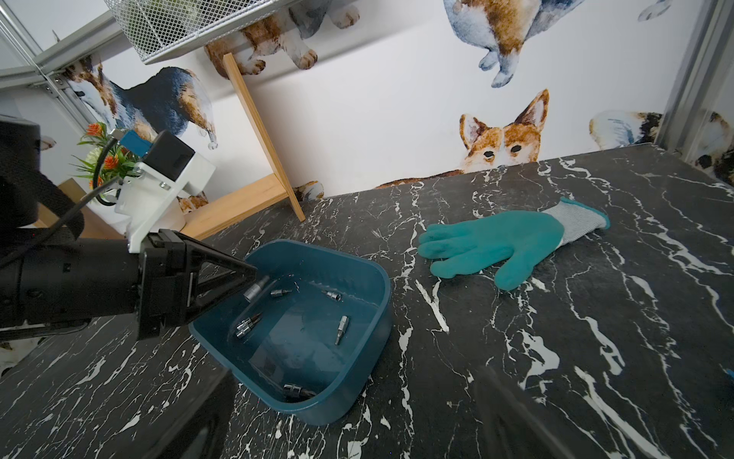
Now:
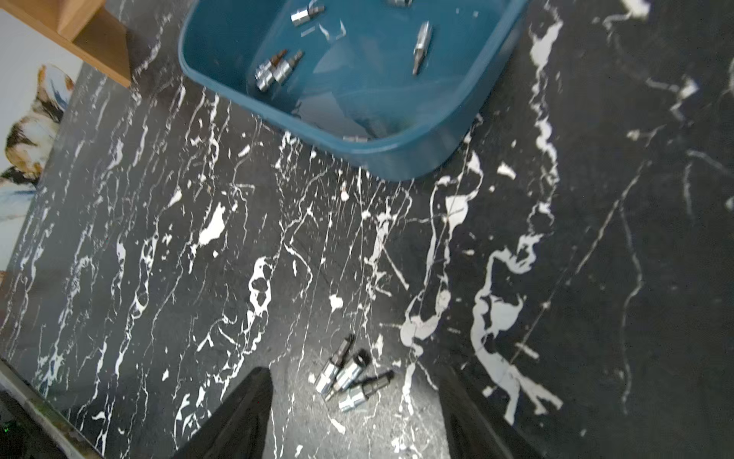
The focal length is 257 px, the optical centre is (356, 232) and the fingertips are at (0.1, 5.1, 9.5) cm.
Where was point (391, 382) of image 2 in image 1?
out of view
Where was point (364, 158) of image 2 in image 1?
[292, 412]
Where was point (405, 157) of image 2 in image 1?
[319, 409]
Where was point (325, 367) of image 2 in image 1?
out of view
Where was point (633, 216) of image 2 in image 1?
out of view
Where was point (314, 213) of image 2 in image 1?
[251, 449]
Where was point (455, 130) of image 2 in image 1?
[352, 390]
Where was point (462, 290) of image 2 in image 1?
out of view
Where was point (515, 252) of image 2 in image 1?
out of view
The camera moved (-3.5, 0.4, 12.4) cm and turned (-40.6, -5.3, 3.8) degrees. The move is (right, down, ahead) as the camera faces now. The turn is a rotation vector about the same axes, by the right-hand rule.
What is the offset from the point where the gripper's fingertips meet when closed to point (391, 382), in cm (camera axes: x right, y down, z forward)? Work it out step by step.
In image 1: out of view, so can't triangulate
Estimated depth ≈ 15.6 cm
Right of the camera ≈ 2.2 cm
Down from the camera ≈ 8.5 cm
From the fingertips = (right, down, depth) - fingertips = (2.2, 8.5, 15.6) - (0.1, 5.1, 9.5) = (2.1, 3.4, 6.1) cm
If I closed now, would that point be between the fingertips? no
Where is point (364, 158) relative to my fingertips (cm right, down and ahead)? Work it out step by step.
In image 1: (292, 412)
Lens distortion: small, but non-square pixels can throw off triangulation
Estimated depth ≈ 13.0 cm
Right of the camera ≈ 0.4 cm
Down from the camera ≈ -3.5 cm
From the fingertips = (right, down, depth) - fingertips = (0.4, -3.5, 13.0) - (0.1, 5.1, 9.5) = (0.3, -8.6, 3.5) cm
If I closed now, would that point be between the fingertips? no
